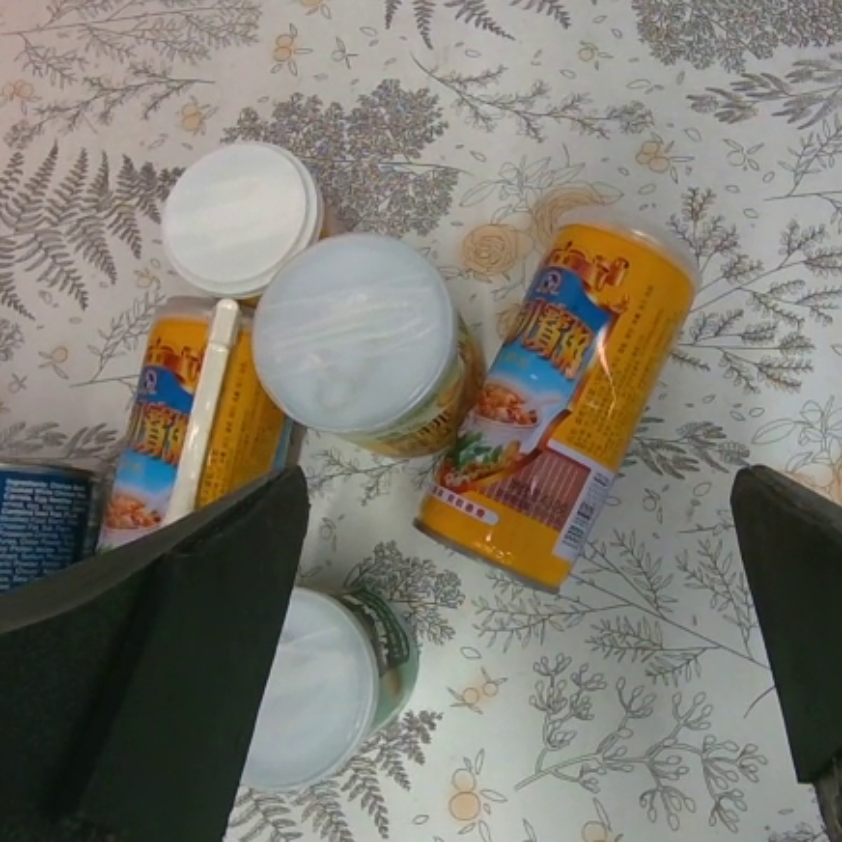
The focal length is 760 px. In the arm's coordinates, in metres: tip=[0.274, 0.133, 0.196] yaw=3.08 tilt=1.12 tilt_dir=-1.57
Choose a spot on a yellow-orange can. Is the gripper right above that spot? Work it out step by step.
Yellow-orange can: at (532, 464)
Going straight down, the gripper lands at: (571, 523)
Offset right in the image ≈ -0.013 m
Offset up in the image ≈ 0.021 m
Image right, in the arm's axes = (cos(yaw), sin(yaw)) = (cos(3.08), sin(3.08)) = (-0.998, 0.062)
Image up, in the arm's axes = (-sin(yaw), cos(yaw)) = (-0.062, -0.998)
Move = offset right × image right + offset up × image up = -0.013 × (-0.998, 0.062) + 0.021 × (-0.062, -0.998) = (0.012, -0.022) m
Goal = tip + move = (0.274, 0.133) + (0.012, -0.022) = (0.286, 0.111) m
Distance to move = √(0.012² + (-0.022)²) = 0.025 m
Lined up (within 0.02 m)? 0.025 ≥ 0.02, so no
